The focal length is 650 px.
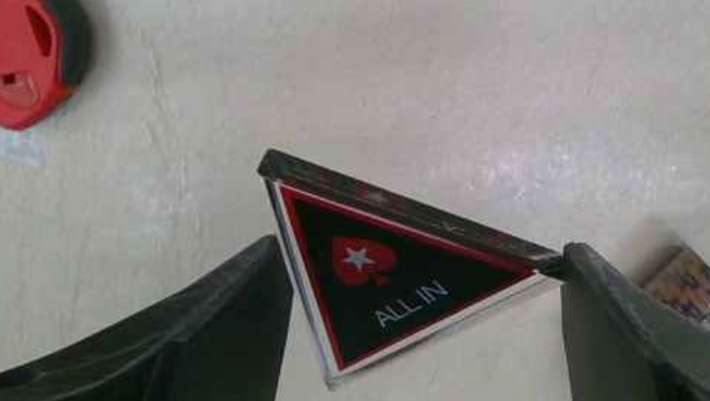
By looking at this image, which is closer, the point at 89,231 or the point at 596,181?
the point at 596,181

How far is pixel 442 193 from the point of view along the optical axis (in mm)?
252

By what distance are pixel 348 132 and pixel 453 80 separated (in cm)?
4.4

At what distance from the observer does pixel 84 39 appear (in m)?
0.228

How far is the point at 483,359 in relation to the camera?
28.1 cm

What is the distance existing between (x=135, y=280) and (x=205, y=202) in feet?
0.147

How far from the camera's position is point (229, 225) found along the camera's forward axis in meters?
0.263

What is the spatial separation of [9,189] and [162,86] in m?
0.072

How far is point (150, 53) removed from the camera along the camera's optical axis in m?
0.238

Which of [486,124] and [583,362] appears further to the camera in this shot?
[486,124]

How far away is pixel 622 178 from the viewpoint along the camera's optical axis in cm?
24.4

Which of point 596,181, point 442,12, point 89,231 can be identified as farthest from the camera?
point 89,231

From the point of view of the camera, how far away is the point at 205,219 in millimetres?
263

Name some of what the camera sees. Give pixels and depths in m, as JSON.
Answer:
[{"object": "triangular token", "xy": [387, 280], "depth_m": 0.149}]

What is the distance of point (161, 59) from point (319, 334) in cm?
12.8

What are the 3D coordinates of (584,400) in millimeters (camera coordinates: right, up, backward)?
(43, -37, -118)

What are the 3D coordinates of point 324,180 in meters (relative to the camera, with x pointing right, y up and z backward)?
(-0.006, 0.005, -0.142)

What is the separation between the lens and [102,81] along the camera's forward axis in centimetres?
24.3
